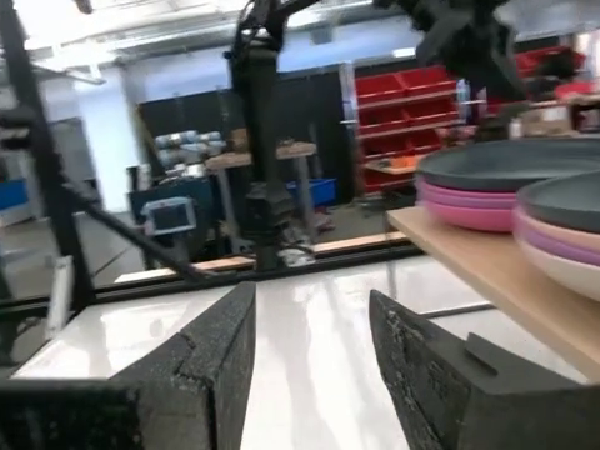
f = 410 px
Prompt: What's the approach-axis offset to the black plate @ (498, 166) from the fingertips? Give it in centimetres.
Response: 31.5 cm along the approach axis.

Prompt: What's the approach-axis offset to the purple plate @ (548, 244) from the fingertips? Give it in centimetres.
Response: 8.2 cm along the approach axis.

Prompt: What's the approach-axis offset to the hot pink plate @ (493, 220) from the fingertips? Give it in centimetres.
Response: 20.0 cm along the approach axis.

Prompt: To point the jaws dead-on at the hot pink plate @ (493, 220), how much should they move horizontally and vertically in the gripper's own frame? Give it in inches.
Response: Move the gripper 6.4 in right and 1.9 in down.

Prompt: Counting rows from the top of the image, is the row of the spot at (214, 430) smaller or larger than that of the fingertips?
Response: The row number is larger for the spot at (214, 430).

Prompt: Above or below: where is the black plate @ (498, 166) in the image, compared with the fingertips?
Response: In the image, the black plate @ (498, 166) is above the fingertips.

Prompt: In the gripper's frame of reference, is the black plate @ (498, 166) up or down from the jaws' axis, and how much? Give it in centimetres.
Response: The gripper's vertical error to the black plate @ (498, 166), expressed in its own frame, is 3.1 cm down.

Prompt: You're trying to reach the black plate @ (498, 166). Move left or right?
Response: That's right.

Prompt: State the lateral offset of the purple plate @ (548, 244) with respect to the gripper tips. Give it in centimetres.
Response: It comes to 12.3 cm right.

